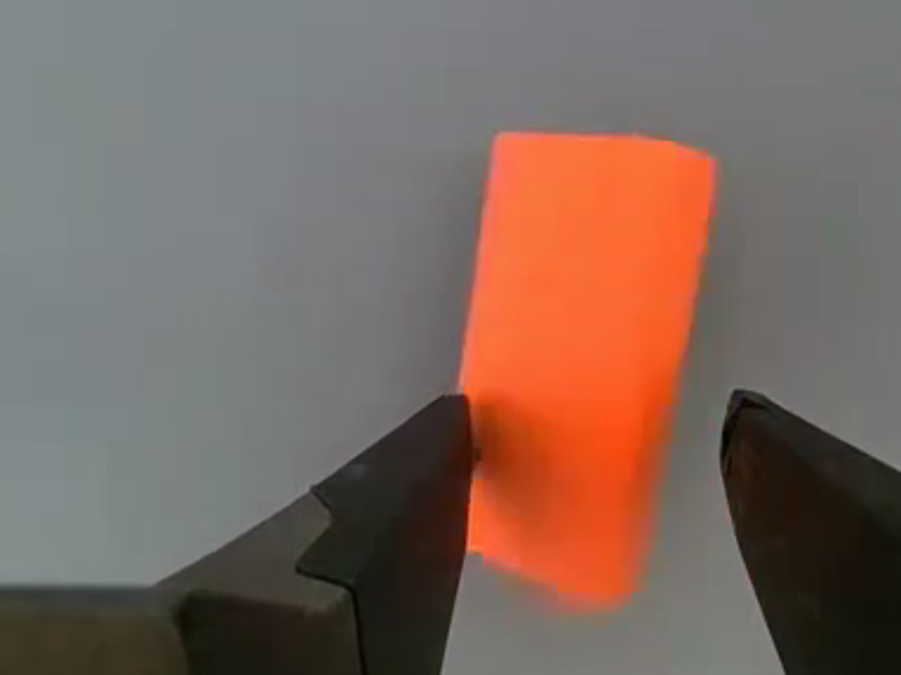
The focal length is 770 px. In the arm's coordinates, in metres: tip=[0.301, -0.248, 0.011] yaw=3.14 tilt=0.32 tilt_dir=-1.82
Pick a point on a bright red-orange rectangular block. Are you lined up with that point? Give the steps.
Bright red-orange rectangular block: at (577, 361)
Where the gripper would land: (596, 441)
Gap right in the picture ~ -0.004 m
Gap up in the picture ~ 0.012 m
Picture right, in the arm's axes = (cos(yaw), sin(yaw)) = (cos(3.14), sin(3.14)) = (-1.000, 0.002)
Picture up, in the arm's axes = (-sin(yaw), cos(yaw)) = (-0.002, -1.000)
Move = gap right * picture right + gap up * picture up = -0.004 * (-1.000, 0.002) + 0.012 * (-0.002, -1.000) = (0.004, -0.012) m
Target = tip + move = (0.301, -0.248) + (0.004, -0.012) = (0.305, -0.260) m
Distance to move = sqrt(0.004**2 + (-0.012)**2) = 0.013 m
Lined up (within 0.02 m)? 0.013 < 0.02, so yes
